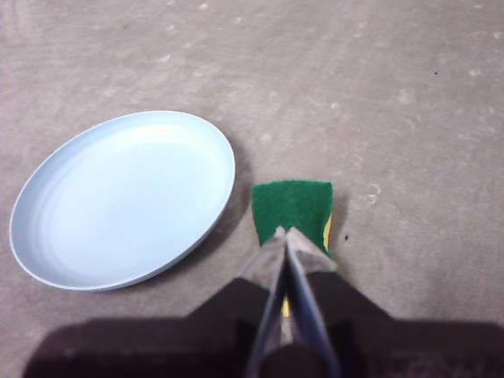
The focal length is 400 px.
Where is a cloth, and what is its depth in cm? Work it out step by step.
Location: (293, 208)
Opposite edges: (252, 212), (329, 218)
Size in the image = √((329 − 252)² + (218 − 212)²) = 77 px
Real size ≈ 6.1 cm
Distance from the camera = focal length × real size ÷ size in the image = 400 × 6.1 ÷ 77 = 31.7 cm
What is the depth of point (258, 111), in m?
0.44
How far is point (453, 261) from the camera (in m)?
0.30
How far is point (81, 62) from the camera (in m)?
0.55
